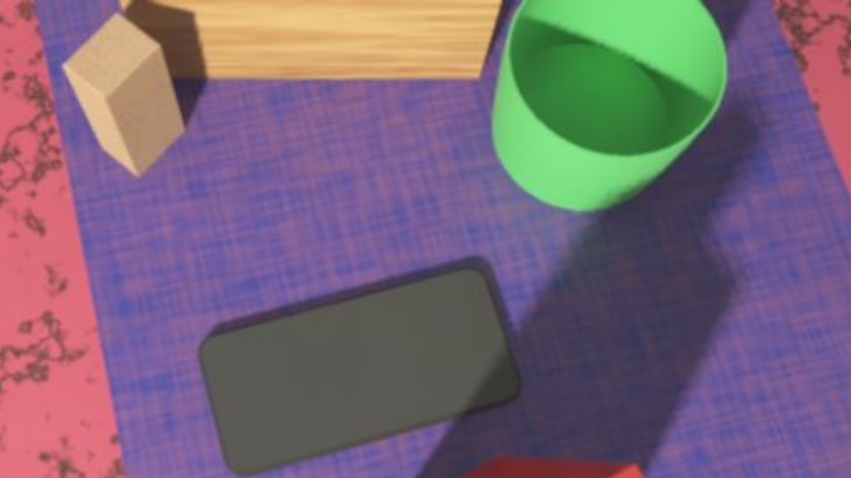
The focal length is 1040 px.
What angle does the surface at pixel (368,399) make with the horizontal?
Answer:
Roughly 0°
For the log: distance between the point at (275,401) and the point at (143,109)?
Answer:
Roughly 15.2 cm
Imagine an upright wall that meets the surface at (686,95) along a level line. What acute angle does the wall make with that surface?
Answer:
Roughly 4°
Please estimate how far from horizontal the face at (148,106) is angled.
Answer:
Roughly 90°
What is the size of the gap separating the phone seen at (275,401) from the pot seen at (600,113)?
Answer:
Roughly 5.2 cm
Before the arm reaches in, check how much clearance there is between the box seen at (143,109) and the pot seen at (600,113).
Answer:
Roughly 15.7 cm
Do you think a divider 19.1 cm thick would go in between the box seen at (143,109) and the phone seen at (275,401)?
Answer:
No
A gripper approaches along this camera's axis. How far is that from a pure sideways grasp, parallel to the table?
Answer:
Roughly 69°
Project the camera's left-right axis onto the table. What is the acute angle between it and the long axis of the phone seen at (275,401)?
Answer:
Roughly 17°
